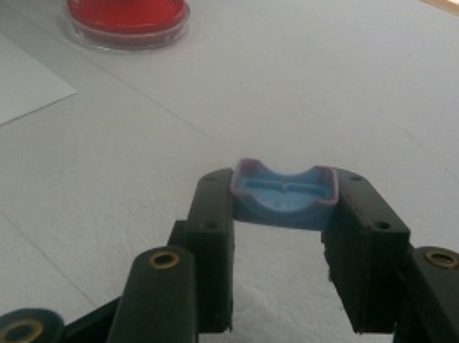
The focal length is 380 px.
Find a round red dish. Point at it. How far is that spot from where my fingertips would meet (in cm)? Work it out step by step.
Where the fingertips would meet: at (275, 200), depth ≈ 11.2 cm
Round red dish: at (128, 16), depth ≈ 23.7 cm
Forward = object depth - fingertip depth = 23.7 - 11.2 = 12.5 cm
Right of the fingertips ≈ -8.3 cm
Down from the fingertips ≈ -11.0 cm
Distance = √(forward² + right² + down²) = √(12.5² + (-8.3)² + (-11.0)²) = 18.6 cm
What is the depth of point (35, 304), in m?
0.124
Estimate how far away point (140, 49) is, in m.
0.234
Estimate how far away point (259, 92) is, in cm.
22.2
